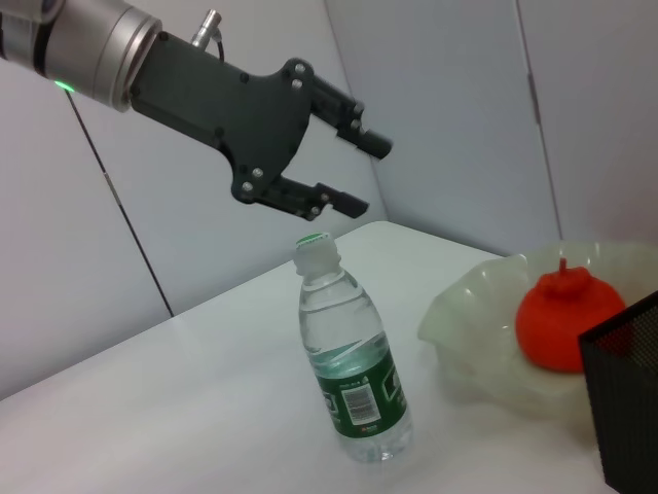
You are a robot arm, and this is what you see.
camera distance: the fruit plate near (475, 327) less than the bottle near (353, 372)? Yes or no?
Answer: No.
What's the depth of pixel (134, 271) in this frame?
Answer: 849 mm.
Give me the depth of the orange near (568, 319).
Answer: 483 mm.
